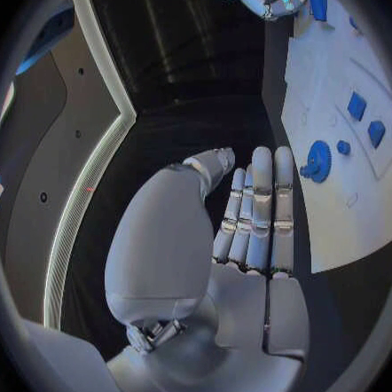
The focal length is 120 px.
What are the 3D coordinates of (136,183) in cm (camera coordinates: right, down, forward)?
(-47.1, -8.1, 89.7)

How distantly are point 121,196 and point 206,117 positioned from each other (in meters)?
0.894

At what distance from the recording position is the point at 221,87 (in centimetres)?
89.7

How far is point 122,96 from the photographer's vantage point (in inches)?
45.04

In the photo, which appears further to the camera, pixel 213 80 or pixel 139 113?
pixel 139 113

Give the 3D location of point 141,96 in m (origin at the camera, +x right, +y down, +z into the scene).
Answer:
(-0.665, -0.949, 1.172)

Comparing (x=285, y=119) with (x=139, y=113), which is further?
(x=139, y=113)

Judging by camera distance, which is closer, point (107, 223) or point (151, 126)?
point (107, 223)

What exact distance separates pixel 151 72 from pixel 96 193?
116.9 centimetres

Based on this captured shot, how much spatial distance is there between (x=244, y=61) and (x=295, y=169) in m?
0.884

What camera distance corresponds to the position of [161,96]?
3.697ft

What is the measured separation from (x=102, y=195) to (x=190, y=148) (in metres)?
0.945

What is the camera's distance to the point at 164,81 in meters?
0.987

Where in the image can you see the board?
(342,193)

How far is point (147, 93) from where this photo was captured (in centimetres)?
113.5

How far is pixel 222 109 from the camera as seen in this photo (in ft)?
3.017

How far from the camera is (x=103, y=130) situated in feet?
3.627

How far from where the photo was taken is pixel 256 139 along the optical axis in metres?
0.698
